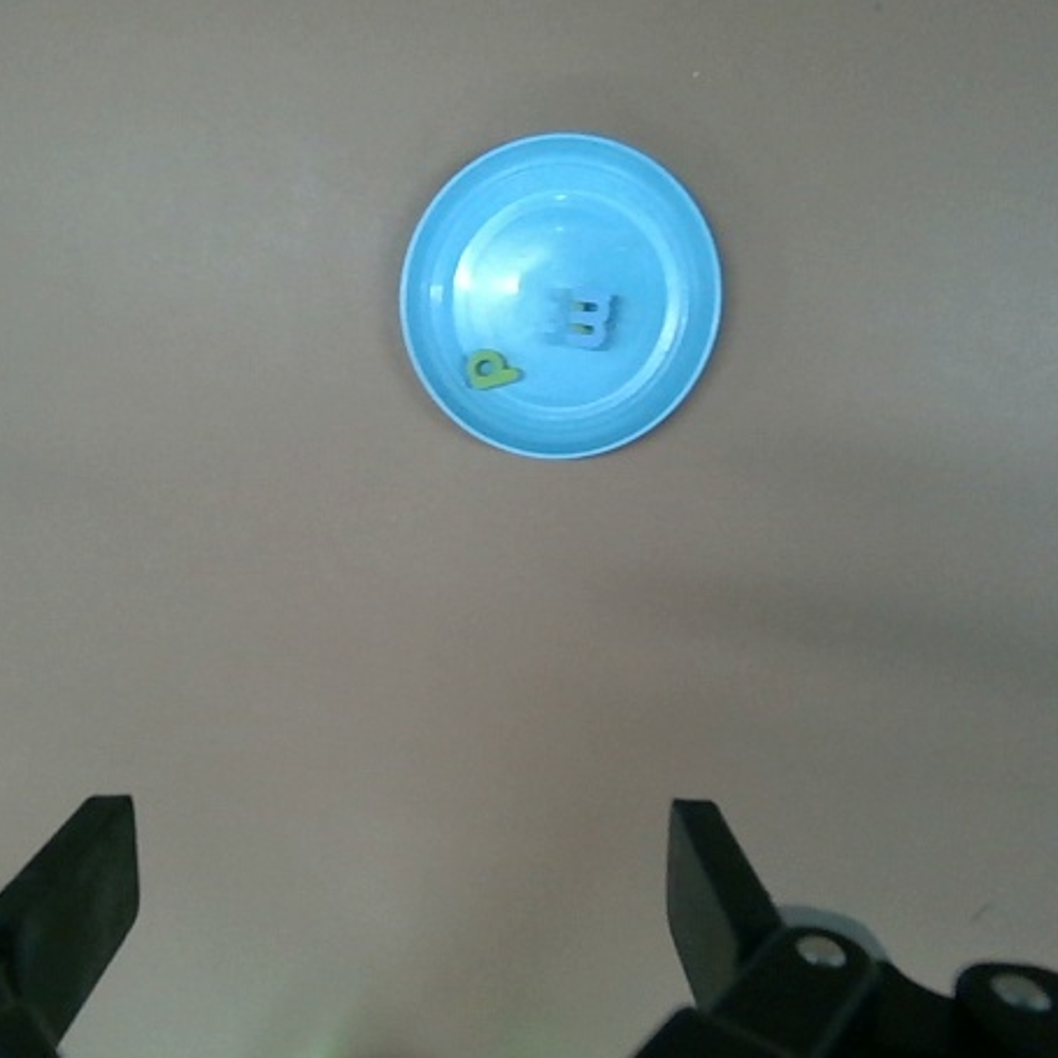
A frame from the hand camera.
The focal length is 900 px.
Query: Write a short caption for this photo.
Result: Two small letter shapes rest on a round plate in front of an open gripper.
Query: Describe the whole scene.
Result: A round blue plate sits on a plain brownish-grey surface, holding a yellow-green letter P and a pale bluish-purple letter that looks like a B. The dark jaws of a gripper are spread open at the bottom of the view, and the surface between them and the plate is clear.
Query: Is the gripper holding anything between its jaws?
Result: No, the jaws are empty.
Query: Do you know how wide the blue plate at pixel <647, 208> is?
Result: about 0.200 m
